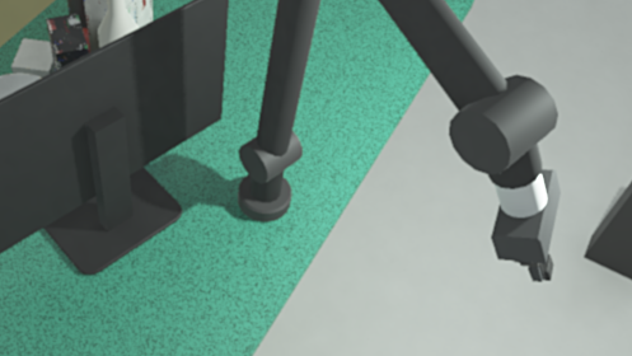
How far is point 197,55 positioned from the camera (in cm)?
127.7

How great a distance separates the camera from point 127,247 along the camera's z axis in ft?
4.48

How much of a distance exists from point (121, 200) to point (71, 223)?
113 millimetres

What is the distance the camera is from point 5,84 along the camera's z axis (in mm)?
1525

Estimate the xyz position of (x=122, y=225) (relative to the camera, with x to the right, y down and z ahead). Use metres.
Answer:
(-0.344, 0.085, 1.389)

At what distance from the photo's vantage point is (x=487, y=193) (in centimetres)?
277.5

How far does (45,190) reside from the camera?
1.21 m

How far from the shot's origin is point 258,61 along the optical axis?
1.70 m

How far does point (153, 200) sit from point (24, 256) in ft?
0.81

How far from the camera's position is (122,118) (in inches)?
46.96

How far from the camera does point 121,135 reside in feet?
4.00

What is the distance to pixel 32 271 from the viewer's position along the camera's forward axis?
1320 mm

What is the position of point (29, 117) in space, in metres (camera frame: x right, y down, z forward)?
(-0.400, -0.084, 1.076)

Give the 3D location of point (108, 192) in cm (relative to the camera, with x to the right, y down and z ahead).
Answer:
(-34.5, 2.5, 129.7)
